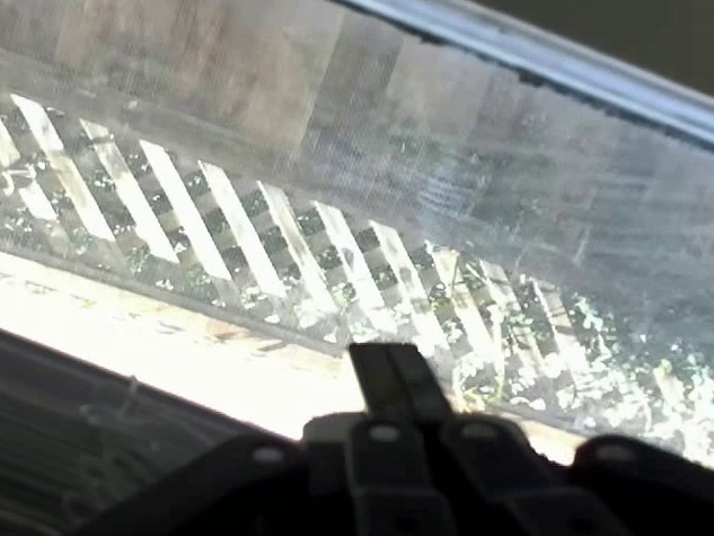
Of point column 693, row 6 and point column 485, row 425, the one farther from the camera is point column 693, row 6.
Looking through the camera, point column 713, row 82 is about 9.2 inches away.
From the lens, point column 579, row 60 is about 9.1 inches away.
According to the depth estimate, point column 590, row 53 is 8.9 inches from the camera.
